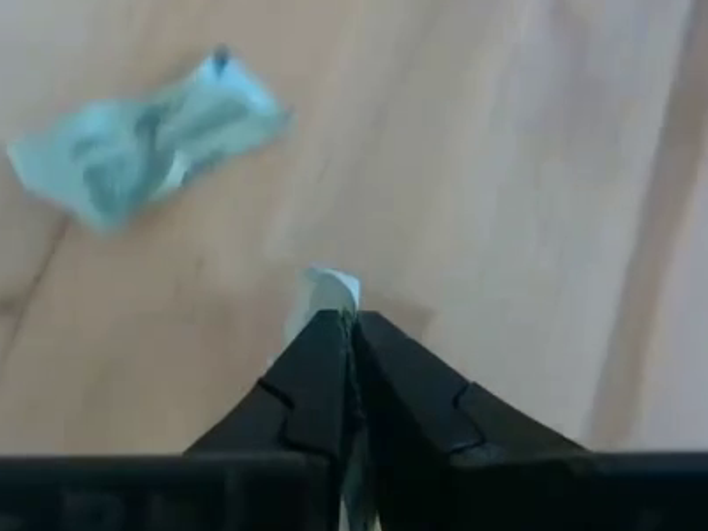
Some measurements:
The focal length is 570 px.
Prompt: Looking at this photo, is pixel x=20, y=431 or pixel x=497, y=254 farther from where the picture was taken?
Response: Pixel x=497, y=254.

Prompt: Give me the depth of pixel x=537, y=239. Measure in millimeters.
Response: 145 millimetres.

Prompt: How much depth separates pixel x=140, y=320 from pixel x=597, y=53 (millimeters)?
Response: 27 millimetres.

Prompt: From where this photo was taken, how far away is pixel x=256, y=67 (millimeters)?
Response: 138 millimetres.

